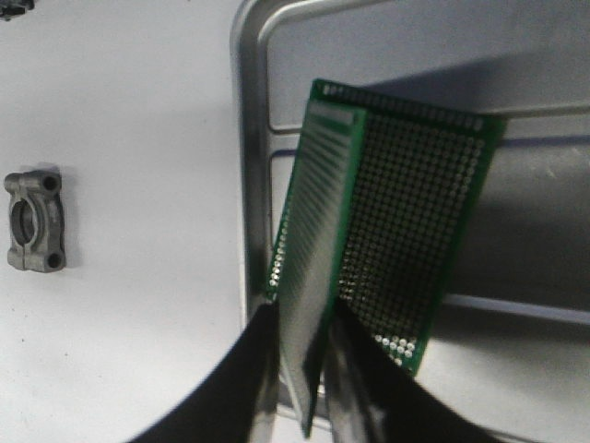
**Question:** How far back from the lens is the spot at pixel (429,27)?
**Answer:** 5.0 inches.

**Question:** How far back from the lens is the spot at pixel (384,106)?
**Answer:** 5.4 inches.

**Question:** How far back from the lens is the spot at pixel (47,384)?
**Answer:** 10.7 inches.

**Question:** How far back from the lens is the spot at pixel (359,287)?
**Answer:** 5.8 inches.

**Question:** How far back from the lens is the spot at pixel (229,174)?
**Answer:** 7.0 inches.

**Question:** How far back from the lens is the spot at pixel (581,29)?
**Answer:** 4.3 inches.

